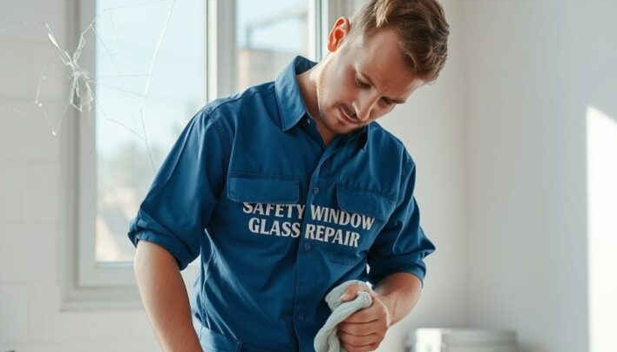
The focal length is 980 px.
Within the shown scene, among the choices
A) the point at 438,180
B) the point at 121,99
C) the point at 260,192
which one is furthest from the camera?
the point at 438,180

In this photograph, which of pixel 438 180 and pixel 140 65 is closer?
pixel 140 65

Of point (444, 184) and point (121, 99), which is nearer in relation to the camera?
point (121, 99)

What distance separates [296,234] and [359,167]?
17 centimetres

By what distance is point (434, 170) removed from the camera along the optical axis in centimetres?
355

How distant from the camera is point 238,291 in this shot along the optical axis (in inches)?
60.0

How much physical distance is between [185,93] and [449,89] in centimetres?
104

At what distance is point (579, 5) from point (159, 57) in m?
1.34

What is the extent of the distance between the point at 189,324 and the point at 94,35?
1785 mm

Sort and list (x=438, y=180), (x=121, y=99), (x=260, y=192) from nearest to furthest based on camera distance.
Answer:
(x=260, y=192), (x=121, y=99), (x=438, y=180)

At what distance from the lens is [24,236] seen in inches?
109

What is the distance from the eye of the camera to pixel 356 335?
4.30 feet

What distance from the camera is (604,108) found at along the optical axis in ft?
10.00

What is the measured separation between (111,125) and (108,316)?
0.58 meters

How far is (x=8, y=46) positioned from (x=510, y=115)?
5.58ft

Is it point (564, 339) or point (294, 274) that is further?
point (564, 339)

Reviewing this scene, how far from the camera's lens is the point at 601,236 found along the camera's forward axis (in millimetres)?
3036

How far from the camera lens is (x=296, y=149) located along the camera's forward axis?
157 cm

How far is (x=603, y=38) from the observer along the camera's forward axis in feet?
10.1

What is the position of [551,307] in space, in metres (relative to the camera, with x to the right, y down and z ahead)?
(0.79, 0.43, 3.21)

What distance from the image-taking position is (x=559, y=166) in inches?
126

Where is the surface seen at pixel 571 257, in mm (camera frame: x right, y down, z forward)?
(838, 261, 3147)

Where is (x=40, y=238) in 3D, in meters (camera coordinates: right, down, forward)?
(-0.77, 0.18, 2.79)
